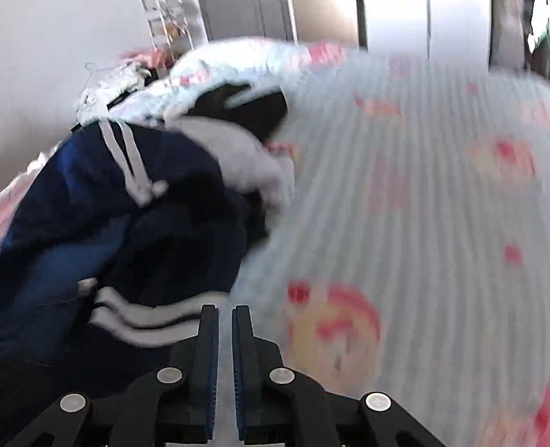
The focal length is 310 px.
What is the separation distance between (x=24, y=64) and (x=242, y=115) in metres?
1.16

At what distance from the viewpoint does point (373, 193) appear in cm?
54.2

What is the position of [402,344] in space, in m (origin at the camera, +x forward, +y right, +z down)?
(0.337, 0.161, 0.143)

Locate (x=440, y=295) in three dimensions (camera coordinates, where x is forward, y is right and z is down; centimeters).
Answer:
(38.4, 23.5, 9.5)

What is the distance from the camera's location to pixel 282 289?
0.41 metres

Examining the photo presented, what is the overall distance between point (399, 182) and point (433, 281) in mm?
226

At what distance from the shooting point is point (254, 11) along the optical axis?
7.099 feet

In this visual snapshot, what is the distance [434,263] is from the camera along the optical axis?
0.42 metres

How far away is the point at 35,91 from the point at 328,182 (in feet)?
4.61

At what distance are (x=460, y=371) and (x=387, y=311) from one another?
13.0 centimetres

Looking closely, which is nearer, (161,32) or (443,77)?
(443,77)

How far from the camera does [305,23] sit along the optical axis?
1902 millimetres

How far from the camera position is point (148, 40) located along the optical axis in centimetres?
170.5

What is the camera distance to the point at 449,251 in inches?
17.21

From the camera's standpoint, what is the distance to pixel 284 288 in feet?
1.34

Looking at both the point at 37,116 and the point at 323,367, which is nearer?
the point at 323,367

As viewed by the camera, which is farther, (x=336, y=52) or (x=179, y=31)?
(x=179, y=31)

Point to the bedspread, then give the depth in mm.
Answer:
(451, 219), 486 mm
